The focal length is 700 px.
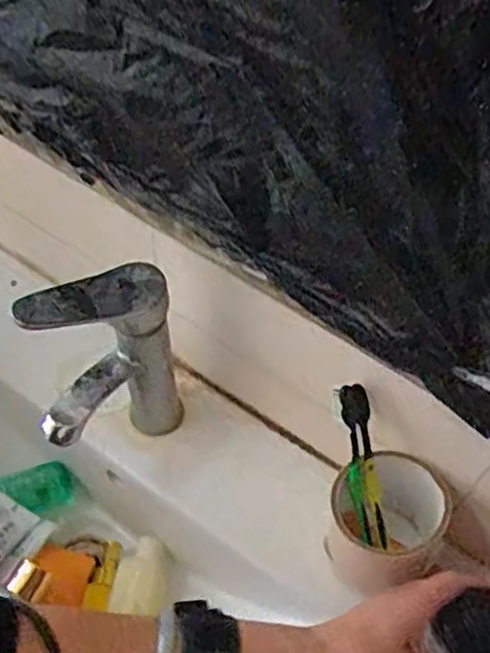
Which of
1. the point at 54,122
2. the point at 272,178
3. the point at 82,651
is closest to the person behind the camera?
the point at 82,651

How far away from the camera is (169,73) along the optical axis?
0.41m

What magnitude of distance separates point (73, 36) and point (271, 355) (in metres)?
0.29

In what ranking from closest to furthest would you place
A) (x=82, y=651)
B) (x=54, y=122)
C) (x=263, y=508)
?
(x=82, y=651), (x=54, y=122), (x=263, y=508)

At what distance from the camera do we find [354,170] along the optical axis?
0.38m

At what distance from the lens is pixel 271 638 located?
40.2 cm

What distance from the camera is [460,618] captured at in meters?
0.47

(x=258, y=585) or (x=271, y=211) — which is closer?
(x=271, y=211)

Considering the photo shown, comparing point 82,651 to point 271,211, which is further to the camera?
point 271,211

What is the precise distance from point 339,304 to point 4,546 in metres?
0.38

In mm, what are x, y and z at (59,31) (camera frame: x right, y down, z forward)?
(-106, -163, 425)

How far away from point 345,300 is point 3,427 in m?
0.39

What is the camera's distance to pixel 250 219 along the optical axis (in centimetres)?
44.3

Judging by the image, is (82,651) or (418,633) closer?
(82,651)

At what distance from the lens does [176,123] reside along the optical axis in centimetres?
42.6

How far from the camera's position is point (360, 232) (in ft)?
1.30

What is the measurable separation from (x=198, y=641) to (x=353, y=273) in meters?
0.23

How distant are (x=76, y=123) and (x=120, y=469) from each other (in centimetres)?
28.9

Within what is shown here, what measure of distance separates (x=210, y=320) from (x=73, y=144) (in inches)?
7.26

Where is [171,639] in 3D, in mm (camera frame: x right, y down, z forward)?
(-43, 185, 386)

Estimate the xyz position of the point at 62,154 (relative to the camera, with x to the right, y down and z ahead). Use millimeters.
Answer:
(-131, -119, 522)

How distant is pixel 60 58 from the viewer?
1.452ft

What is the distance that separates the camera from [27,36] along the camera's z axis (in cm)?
44.4
